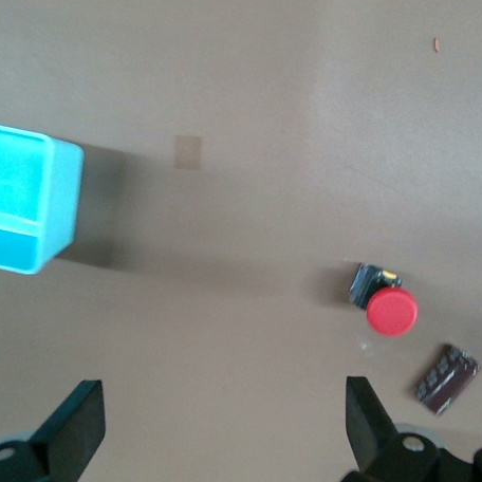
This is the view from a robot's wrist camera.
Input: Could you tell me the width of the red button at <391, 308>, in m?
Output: 0.04
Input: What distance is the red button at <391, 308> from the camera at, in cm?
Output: 31
